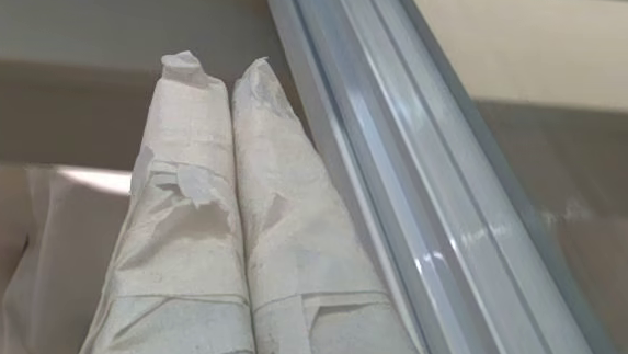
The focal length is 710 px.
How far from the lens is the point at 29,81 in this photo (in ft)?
1.283

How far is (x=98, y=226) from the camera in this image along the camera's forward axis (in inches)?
26.50

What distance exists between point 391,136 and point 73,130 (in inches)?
8.80

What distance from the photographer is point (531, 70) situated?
0.452 metres

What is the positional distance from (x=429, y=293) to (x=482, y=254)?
22mm

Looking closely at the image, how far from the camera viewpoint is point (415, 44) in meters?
0.327

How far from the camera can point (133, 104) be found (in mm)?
411

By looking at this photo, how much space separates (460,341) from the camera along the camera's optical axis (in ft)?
0.812

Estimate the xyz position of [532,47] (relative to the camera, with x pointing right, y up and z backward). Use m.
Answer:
(0.129, 0.080, -0.468)

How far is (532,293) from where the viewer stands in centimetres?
25.1

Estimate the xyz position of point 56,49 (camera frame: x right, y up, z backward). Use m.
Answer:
(-0.148, 0.074, -0.390)

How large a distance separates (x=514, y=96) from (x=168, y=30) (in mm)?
202

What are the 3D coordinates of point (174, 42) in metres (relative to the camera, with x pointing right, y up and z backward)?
(-0.083, 0.080, -0.413)

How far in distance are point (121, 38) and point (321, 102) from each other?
14.7cm

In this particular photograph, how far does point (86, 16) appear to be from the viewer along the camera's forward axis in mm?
411

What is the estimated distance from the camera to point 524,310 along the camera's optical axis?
0.248m
